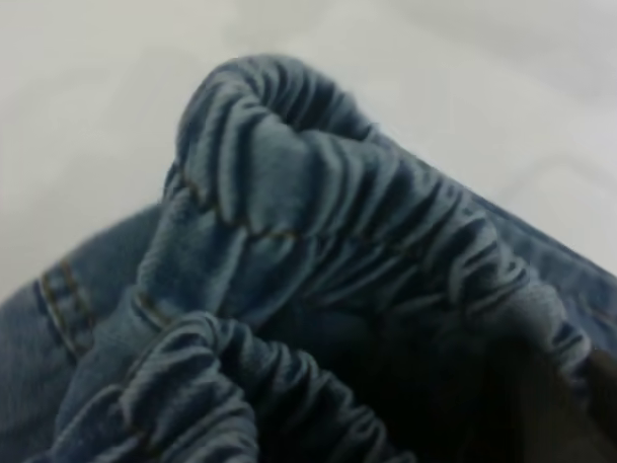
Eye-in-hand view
Prompt: Distance between the surface at (484, 65) and the surface at (186, 85) please
[1] 0.033 metres
[2] 0.071 metres
[3] 0.151 metres
[4] 0.015 metres
Response: 3

Prompt: So is the surface at (104, 30) further from the camera than 0.1 metres, would you say?
[1] No
[2] Yes
Response: 2

Prompt: If I'm looking through this camera, how far away is the surface at (186, 85)?
[1] 0.180 metres
[2] 0.111 metres
[3] 0.293 metres
Response: 3

Prompt: Taking depth into account, what's the distance between the surface at (558, 159) and the surface at (398, 61)?
[1] 0.201 metres
[2] 0.093 metres
[3] 0.043 metres
Response: 2

